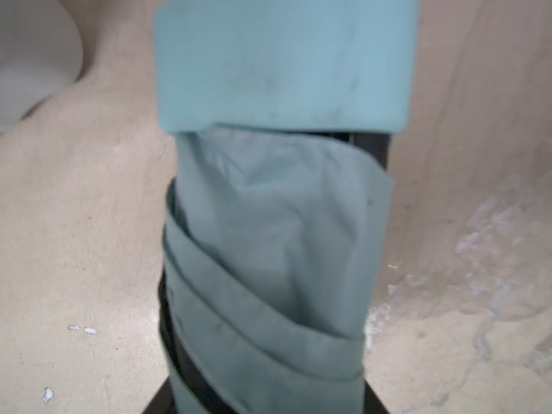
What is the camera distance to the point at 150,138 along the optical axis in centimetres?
12.6

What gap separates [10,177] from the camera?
13.2 centimetres

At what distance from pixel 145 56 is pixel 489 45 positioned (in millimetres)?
145

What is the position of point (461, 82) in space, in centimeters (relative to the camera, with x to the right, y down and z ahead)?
(7.7, -4.8, 11.7)

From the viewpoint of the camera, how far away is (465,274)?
5.07 inches

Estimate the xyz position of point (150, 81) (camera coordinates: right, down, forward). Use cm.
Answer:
(-5.7, -5.3, 12.2)

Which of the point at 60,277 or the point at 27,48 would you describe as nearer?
the point at 27,48

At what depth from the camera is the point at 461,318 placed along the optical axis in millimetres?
132

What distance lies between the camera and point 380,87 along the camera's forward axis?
0.053 m

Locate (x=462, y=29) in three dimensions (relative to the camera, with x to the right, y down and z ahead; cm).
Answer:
(7.5, -6.7, 11.4)

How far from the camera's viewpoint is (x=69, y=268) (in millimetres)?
137

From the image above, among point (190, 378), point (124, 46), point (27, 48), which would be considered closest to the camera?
point (190, 378)

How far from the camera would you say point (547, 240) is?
0.411 ft

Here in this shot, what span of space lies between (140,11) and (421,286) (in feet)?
0.569

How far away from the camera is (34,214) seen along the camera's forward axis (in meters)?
0.134

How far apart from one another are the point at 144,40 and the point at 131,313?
0.410 feet

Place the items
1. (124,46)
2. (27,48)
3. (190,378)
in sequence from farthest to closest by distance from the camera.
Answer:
(124,46), (27,48), (190,378)

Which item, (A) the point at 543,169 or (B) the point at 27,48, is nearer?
(B) the point at 27,48

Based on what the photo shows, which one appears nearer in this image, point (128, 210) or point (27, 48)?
point (27, 48)

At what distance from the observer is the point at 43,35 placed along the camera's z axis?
0.096m

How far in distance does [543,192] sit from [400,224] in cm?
6.1

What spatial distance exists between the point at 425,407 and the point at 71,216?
20.5 centimetres

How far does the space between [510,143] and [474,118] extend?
0.74 inches
